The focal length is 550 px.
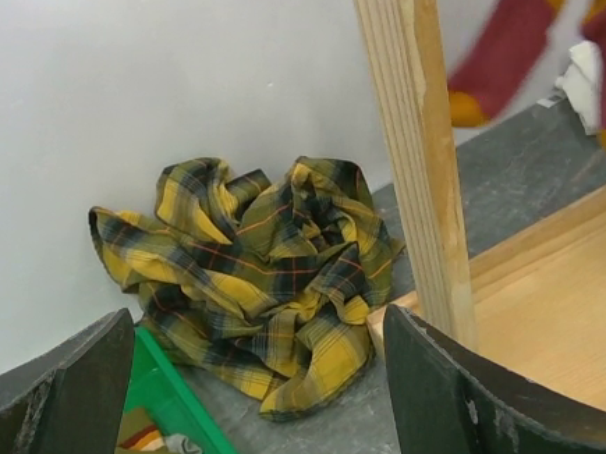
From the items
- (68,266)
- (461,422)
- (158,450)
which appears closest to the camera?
(461,422)

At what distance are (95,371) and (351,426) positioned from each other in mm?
434

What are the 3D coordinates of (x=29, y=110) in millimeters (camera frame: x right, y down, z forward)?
(-291, -124, 566)

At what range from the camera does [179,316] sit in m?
0.597

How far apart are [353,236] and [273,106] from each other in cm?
20.0

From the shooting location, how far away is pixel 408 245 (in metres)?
0.358

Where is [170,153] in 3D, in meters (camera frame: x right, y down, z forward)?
(-0.160, -0.088, 0.653)

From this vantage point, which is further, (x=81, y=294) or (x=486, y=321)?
(x=81, y=294)

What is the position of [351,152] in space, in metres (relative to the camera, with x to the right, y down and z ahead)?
(0.065, -0.101, 0.758)

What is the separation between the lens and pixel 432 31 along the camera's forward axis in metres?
0.245

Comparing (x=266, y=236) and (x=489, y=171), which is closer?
(x=266, y=236)

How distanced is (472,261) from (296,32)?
0.331 m

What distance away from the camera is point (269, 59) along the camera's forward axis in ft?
2.142

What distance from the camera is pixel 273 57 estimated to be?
2.144ft

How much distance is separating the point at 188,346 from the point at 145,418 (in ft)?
0.285

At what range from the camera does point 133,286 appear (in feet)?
2.195

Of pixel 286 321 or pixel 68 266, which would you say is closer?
pixel 286 321

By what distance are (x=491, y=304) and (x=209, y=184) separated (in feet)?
1.078

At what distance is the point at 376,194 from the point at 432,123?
1.647 feet

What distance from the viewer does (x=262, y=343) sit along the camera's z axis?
0.555 m

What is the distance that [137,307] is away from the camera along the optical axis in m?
0.731

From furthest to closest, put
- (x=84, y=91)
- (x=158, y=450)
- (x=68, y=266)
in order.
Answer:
(x=68, y=266)
(x=84, y=91)
(x=158, y=450)

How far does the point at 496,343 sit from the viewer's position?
0.524 meters
